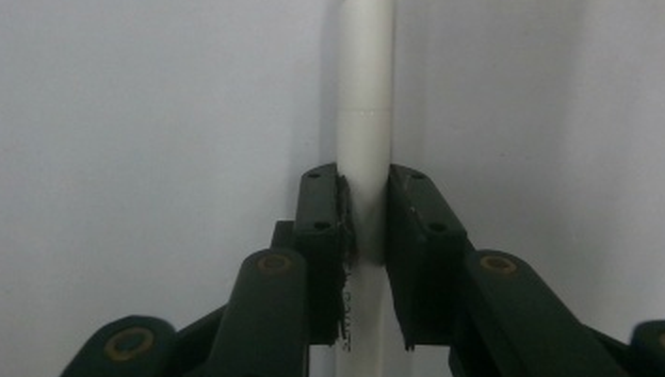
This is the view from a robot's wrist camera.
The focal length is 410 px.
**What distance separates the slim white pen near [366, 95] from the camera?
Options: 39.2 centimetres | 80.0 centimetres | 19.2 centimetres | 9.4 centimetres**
9.4 centimetres

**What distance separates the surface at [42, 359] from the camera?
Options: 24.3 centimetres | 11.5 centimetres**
11.5 centimetres

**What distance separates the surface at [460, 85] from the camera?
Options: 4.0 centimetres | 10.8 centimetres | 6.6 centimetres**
10.8 centimetres

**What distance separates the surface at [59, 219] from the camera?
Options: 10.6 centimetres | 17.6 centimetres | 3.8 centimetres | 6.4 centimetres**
10.6 centimetres

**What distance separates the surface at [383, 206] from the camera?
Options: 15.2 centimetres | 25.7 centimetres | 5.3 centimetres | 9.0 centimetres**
9.0 centimetres

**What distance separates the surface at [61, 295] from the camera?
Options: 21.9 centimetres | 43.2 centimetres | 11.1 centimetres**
11.1 centimetres

